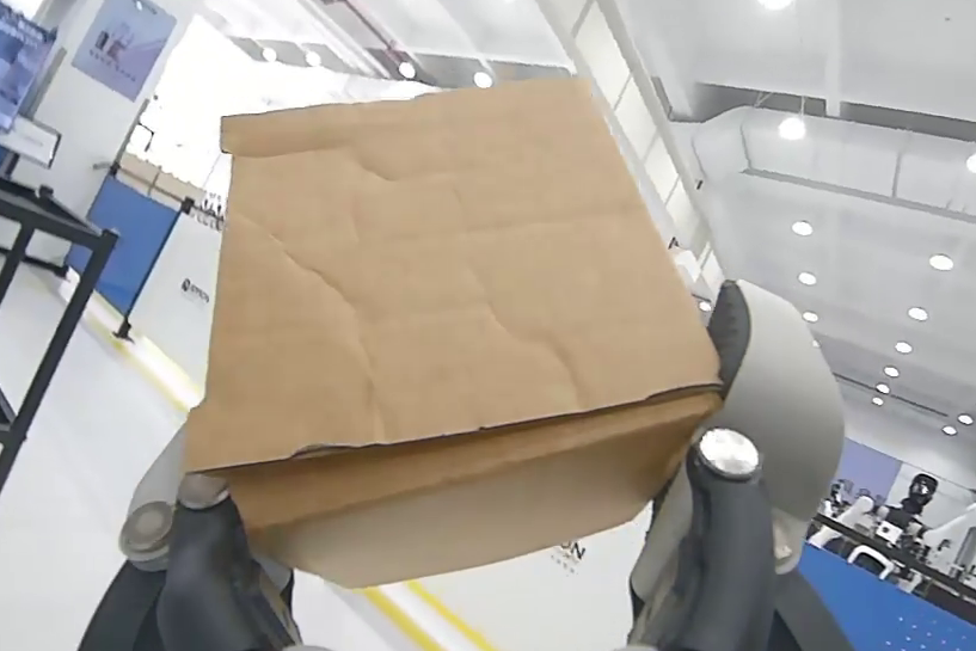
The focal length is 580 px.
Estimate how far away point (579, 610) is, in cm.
215.8
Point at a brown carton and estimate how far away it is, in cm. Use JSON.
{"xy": [464, 355], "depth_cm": 9.3}
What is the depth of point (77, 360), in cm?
320.7
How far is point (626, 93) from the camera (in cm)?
423.1
